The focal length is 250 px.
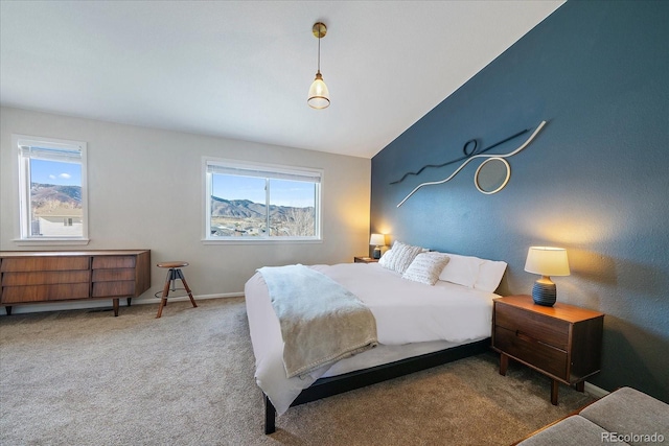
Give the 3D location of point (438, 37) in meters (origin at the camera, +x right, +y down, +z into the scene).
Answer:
(0.99, -1.78, 2.35)

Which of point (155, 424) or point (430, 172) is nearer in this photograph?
point (155, 424)

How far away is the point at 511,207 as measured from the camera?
96.7 inches

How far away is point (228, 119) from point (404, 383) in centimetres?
369

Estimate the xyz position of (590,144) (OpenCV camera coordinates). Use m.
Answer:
(2.00, -0.61, 1.93)

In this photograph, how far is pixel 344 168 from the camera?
476 centimetres

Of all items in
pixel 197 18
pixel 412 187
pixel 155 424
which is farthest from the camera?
pixel 412 187

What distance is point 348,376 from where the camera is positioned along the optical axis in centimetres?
165

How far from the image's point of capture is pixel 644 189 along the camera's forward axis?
1661 mm

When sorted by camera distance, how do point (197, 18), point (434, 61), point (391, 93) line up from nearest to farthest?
point (197, 18) → point (434, 61) → point (391, 93)

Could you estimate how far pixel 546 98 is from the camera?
7.20 ft

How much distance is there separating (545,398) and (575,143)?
198cm

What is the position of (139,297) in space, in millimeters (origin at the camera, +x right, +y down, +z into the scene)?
(-2807, 1069, 3535)

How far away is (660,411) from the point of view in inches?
41.6

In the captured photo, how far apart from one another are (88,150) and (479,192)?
5.01 metres

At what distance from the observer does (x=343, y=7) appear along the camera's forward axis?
2.04 m

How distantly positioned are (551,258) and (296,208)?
3.63 metres

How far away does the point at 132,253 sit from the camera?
311 cm

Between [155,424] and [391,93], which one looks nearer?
[155,424]

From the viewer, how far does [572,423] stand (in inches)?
39.1

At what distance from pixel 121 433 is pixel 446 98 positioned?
4356mm

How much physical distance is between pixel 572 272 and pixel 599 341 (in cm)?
51

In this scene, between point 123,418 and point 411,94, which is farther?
point 411,94
